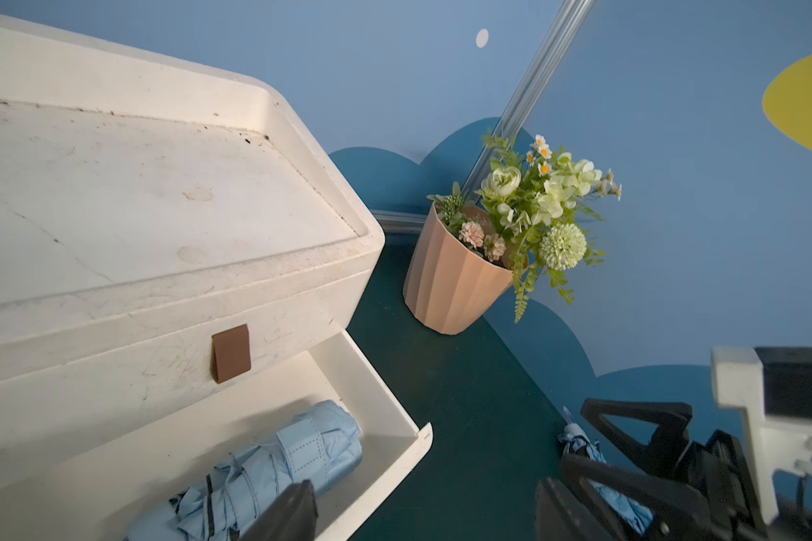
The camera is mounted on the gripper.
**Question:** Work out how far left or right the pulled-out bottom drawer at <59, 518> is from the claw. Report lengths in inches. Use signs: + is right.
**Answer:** -9.3

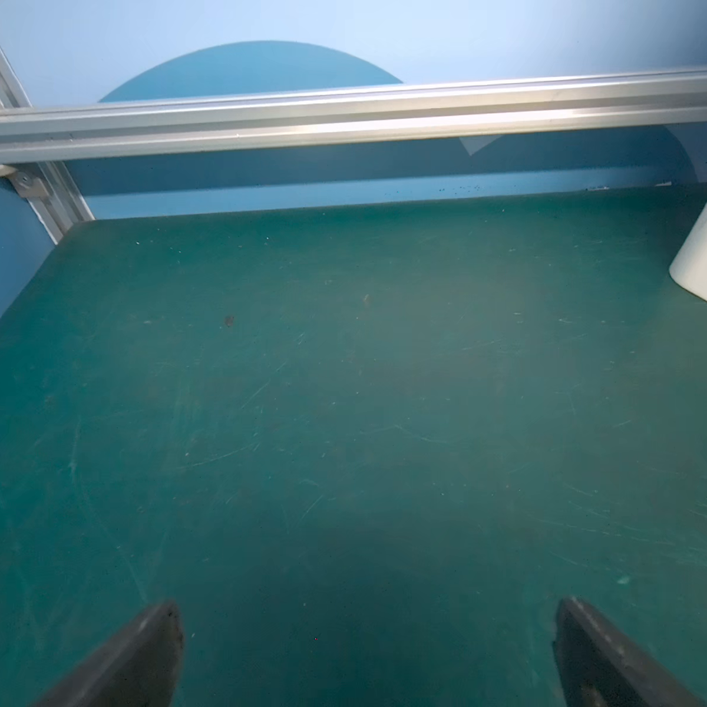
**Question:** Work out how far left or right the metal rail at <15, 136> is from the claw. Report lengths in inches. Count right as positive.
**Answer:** -11.2

